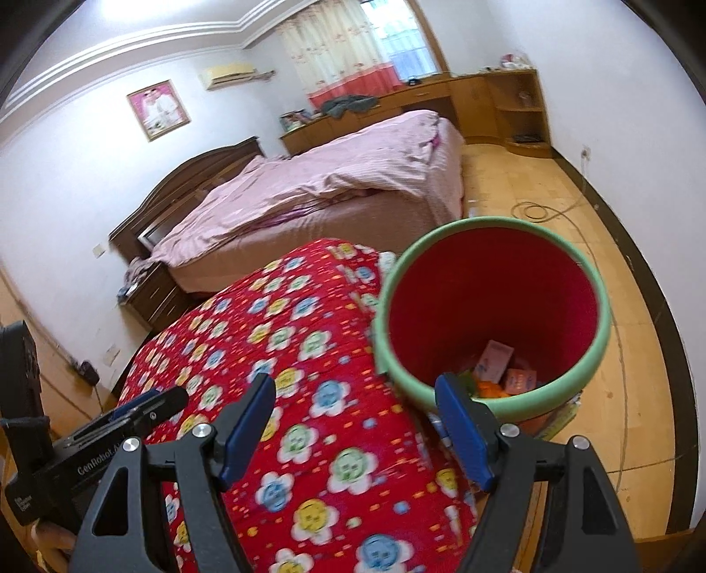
(1) How far is the red flowered quilt seen at (282, 361) from where the picture was taken? (Unit: meters) No need to be exact.
Solution: 0.3
(2) Camera distance of the spot at (472, 155)? (Unit: meters) No need to be exact.
Solution: 2.1
(3) Say the depth of the spot at (345, 182). (Unit: meters) No need to be exact.
Solution: 0.9
(4) What's the straight distance from the spot at (345, 182) over to the red flowered quilt seen at (282, 361)? (Unit: meters) No need to be exact.
Solution: 0.7
